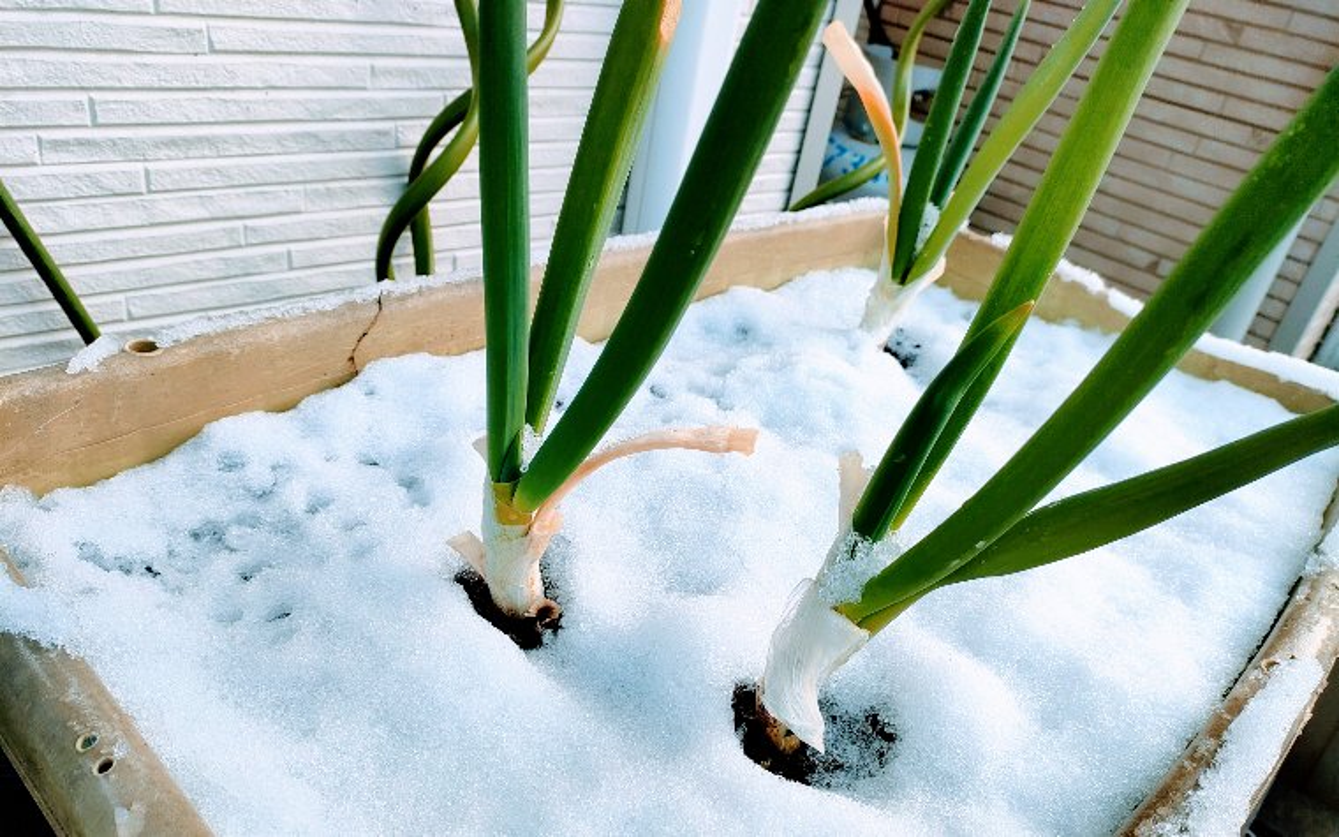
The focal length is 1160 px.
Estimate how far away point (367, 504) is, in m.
0.52
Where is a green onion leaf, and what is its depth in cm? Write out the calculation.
Position in the image: (929, 425)
Endpoints: (857, 533), (1024, 303)
Size in pixels = √((1024 - 857)² + (533 - 303)²) = 284 px
Actual size ≈ 9.5 cm
Depth = focal length · actual size / size in pixels = 1160 · 9.5 / 284 = 38.8 cm
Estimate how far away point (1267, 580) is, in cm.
57.5
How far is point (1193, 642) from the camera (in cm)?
52.9
